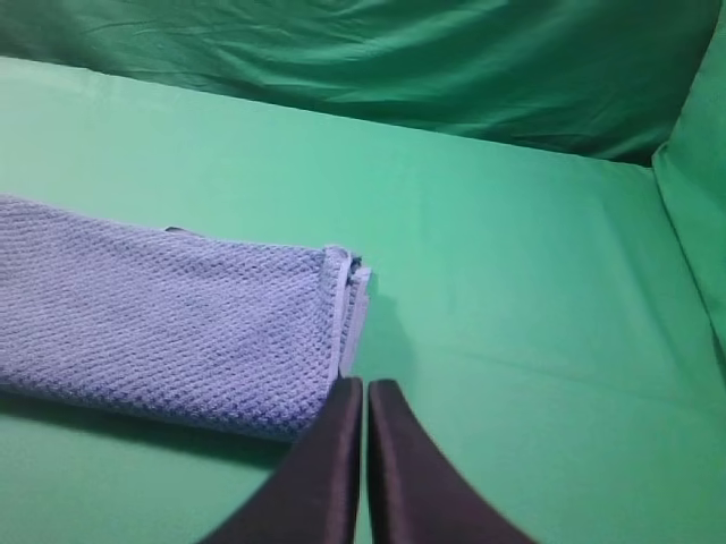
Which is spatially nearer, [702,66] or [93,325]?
[93,325]

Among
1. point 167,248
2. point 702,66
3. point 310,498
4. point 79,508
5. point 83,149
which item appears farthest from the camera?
point 83,149

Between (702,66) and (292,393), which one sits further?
(702,66)

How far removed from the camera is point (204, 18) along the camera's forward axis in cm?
78.0

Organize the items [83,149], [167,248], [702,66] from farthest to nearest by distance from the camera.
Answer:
[83,149]
[702,66]
[167,248]

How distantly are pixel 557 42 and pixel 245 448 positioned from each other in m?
0.571

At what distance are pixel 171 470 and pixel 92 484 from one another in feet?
0.184

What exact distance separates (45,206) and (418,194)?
1.303ft

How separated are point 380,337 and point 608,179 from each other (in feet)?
1.235

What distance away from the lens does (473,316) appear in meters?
0.532

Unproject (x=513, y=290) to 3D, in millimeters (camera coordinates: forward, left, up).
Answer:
(558, -150, -32)

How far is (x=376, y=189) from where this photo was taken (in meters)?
0.665

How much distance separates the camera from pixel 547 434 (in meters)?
0.450

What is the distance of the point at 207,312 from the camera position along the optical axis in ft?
1.626

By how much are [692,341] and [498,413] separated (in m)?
0.206

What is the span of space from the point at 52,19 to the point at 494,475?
2.833 ft

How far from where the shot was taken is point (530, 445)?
0.443 meters

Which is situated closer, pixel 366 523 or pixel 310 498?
pixel 310 498

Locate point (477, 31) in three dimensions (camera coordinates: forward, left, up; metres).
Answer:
(0.691, -0.141, 0.279)

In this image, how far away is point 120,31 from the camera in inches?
32.39

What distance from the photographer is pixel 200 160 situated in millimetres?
698

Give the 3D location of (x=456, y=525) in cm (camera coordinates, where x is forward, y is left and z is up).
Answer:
(6.9, -1.2, -3.3)

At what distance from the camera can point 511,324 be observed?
0.527 meters
